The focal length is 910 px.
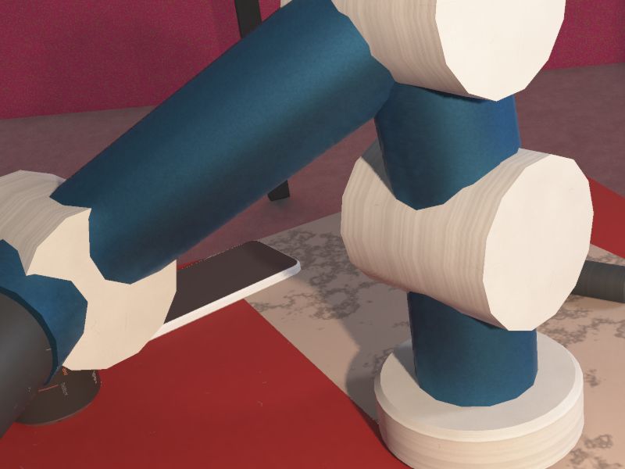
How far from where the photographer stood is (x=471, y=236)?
42.4 centimetres

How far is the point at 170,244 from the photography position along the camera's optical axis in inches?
18.27

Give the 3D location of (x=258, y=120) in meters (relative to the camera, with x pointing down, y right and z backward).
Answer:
(-0.053, -0.025, -0.422)

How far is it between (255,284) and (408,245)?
0.283m

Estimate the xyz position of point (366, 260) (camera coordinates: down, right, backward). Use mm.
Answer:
(14, 29, -490)

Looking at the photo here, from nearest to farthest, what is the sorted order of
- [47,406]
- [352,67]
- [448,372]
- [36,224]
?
[352,67]
[36,224]
[448,372]
[47,406]

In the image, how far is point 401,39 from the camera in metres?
0.382

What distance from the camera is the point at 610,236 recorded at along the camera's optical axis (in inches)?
28.65

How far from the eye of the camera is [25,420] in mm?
590

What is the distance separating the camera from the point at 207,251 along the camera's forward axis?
2.345 m

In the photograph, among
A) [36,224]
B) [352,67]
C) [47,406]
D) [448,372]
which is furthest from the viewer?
[47,406]

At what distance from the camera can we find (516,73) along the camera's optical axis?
40.4 cm

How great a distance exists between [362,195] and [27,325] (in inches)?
7.09

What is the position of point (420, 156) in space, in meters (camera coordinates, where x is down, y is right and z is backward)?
(-0.037, 0.051, -0.431)

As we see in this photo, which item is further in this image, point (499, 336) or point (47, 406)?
point (47, 406)

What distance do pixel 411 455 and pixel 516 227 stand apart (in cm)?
14.7

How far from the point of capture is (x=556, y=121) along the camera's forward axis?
2873 millimetres

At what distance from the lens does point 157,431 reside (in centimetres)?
57.2

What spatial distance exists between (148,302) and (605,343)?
0.982 feet

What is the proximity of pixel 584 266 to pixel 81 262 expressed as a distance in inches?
14.07

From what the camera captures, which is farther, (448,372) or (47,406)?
(47,406)

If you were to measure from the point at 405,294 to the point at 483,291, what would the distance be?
262mm

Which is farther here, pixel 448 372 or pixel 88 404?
pixel 88 404
